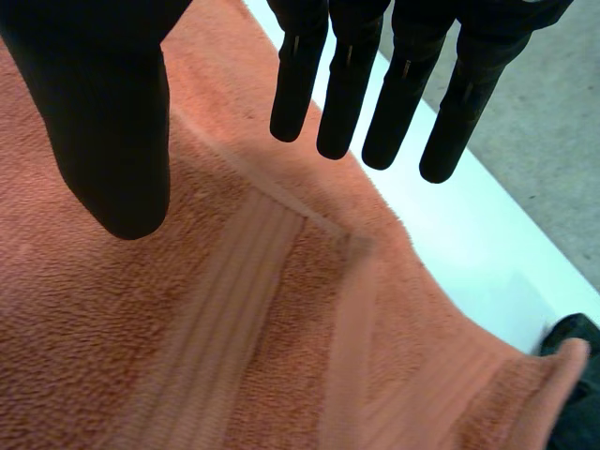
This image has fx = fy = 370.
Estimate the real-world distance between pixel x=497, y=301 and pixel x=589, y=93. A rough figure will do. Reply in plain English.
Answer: A straight line from pixel x=497, y=301 to pixel x=589, y=93 would be 31 centimetres long.
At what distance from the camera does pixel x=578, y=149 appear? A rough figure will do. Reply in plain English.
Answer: Looking through the camera, pixel x=578, y=149 is about 44 centimetres away.
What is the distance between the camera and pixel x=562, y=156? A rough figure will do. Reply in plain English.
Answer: Looking through the camera, pixel x=562, y=156 is about 45 centimetres away.
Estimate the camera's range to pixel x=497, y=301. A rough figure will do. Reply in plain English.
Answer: The depth of pixel x=497, y=301 is 27 centimetres.
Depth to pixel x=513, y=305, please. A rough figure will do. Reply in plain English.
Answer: The z-distance from the camera to pixel x=513, y=305 is 29 centimetres.
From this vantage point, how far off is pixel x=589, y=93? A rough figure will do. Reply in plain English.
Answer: The range from the camera to pixel x=589, y=93 is 42 centimetres.
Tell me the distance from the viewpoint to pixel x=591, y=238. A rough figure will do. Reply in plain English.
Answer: The depth of pixel x=591, y=238 is 45 centimetres.
